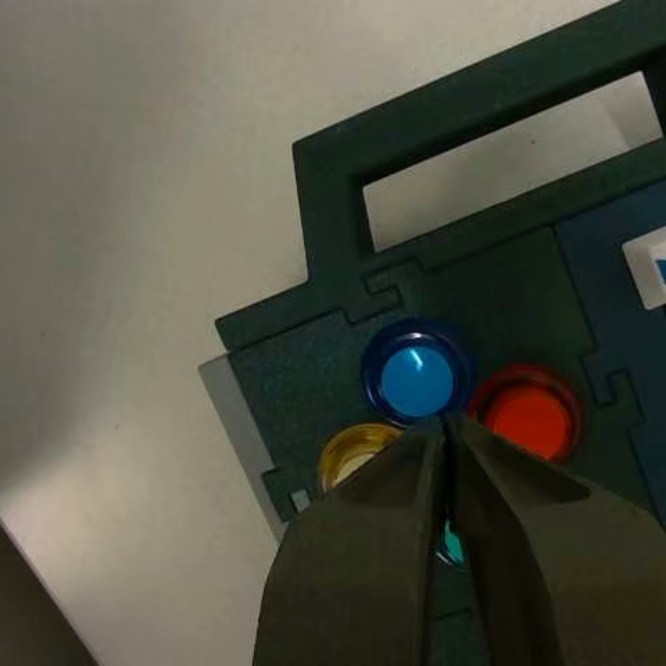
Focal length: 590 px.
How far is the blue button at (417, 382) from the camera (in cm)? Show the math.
Actual size ≈ 2.0 cm
Edges: (380, 382), (454, 382)
Size in the image = 454 - 380 = 74 px
Distance from the camera = focal length × actual size / size in the image = 590 × 2.0 / 74 = 15.9 cm
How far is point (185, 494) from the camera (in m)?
0.275
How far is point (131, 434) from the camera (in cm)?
27.2
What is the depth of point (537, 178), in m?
0.248
